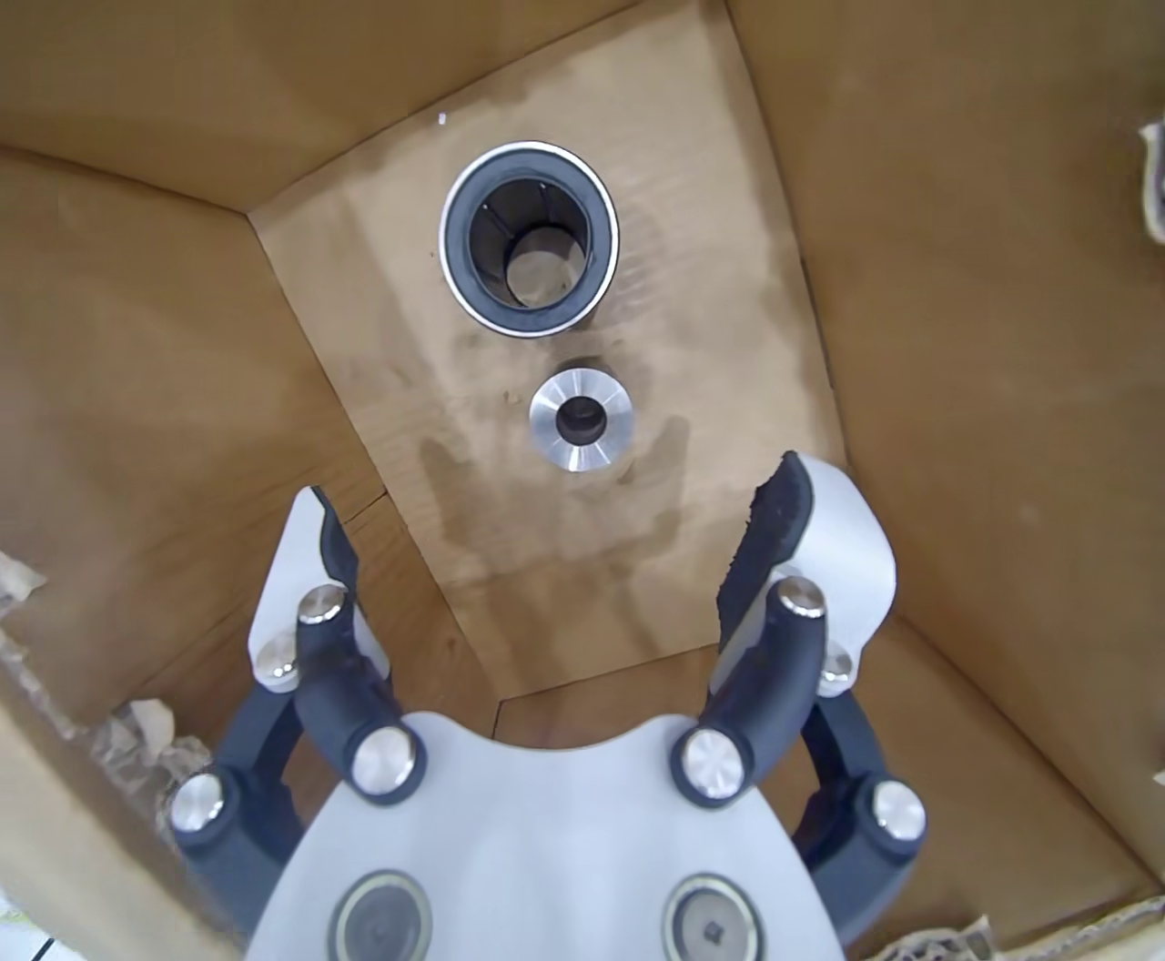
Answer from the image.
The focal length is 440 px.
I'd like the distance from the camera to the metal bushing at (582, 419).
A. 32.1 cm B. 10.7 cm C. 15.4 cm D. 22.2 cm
C
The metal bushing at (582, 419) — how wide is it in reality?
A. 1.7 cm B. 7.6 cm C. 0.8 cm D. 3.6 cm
D
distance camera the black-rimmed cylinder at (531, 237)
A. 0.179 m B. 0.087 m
A
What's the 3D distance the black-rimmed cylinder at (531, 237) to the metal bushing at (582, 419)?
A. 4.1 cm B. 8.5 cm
B
